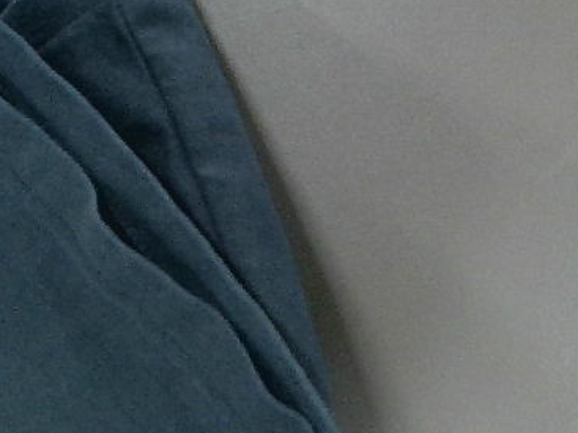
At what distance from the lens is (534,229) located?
0.20 metres

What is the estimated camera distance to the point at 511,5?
19.7cm

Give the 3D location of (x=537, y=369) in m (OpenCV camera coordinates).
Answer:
(0.070, 0.043, 0.210)

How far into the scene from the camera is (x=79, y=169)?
0.642ft

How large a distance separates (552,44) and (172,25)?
10.4 centimetres

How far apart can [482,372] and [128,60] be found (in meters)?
0.13

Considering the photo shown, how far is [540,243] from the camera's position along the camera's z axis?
20.5cm

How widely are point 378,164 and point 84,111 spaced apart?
0.08 metres

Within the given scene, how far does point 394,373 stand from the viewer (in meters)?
0.21

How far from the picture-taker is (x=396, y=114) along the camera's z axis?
20.3cm

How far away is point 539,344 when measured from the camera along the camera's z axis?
20.9 centimetres

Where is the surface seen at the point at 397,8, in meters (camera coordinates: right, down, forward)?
(0.030, -0.057, 0.200)

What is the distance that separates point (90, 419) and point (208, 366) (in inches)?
1.61

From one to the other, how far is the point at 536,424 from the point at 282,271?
8.5cm

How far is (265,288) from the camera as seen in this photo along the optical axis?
0.640ft

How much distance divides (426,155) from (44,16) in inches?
4.46

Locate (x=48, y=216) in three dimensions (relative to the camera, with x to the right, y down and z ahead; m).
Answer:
(-0.067, 0.000, 0.201)

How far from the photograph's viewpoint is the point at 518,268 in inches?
8.12
